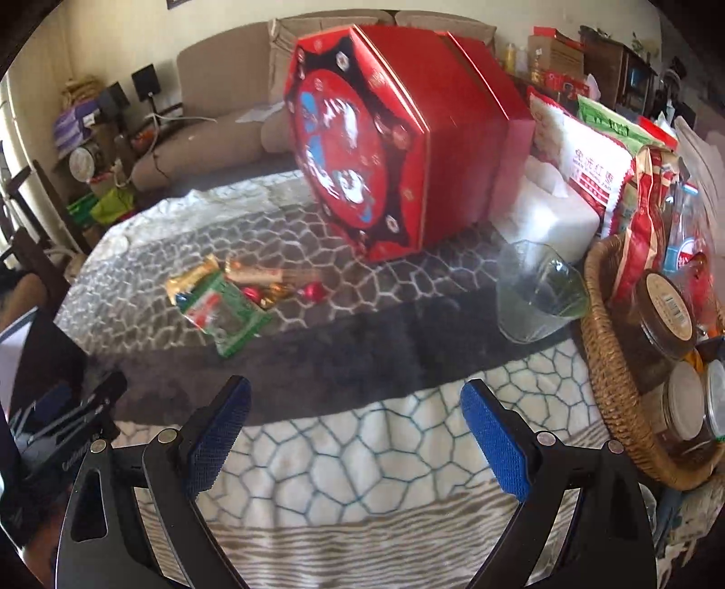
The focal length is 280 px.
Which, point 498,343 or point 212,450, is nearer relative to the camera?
point 212,450

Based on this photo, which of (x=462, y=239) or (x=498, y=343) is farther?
(x=462, y=239)

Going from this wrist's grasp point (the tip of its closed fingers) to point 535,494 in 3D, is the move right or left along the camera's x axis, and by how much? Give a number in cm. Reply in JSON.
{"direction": "right", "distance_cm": 4.2}

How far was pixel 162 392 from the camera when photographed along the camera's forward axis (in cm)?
23.7

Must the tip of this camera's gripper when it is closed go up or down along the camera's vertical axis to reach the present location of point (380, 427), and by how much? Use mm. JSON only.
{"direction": "down", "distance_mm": 68}

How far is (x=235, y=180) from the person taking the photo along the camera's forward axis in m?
0.92

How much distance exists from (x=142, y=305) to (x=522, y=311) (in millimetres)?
462

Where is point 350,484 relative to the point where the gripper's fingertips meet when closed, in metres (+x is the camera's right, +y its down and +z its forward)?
(-0.006, 0.107, 0.055)

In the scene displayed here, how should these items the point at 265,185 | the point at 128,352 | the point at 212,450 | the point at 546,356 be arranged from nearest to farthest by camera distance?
the point at 212,450 < the point at 546,356 < the point at 128,352 < the point at 265,185

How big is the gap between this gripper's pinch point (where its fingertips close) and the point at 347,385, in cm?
11.6

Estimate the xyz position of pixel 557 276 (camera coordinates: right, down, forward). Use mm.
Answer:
(205, -25, 231)

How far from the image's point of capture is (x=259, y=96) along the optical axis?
1056mm

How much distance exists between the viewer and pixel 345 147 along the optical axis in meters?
0.23

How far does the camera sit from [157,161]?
798 mm

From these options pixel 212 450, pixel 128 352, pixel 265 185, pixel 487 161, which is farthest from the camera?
pixel 265 185

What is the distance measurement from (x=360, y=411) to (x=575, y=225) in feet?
0.99

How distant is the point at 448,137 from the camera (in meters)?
0.16

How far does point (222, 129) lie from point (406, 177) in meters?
1.03

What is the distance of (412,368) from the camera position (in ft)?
0.80

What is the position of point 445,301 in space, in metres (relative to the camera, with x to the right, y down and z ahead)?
(0.094, 0.001, 0.287)

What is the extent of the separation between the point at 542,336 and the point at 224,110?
5.214ft

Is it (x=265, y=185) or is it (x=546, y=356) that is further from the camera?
(x=265, y=185)

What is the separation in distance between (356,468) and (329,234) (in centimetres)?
28.5

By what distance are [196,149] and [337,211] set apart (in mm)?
880

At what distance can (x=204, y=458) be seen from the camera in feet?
0.22

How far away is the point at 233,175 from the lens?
35.63 inches

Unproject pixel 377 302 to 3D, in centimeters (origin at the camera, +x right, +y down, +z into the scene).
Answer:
(2.2, 0.2, 29.2)
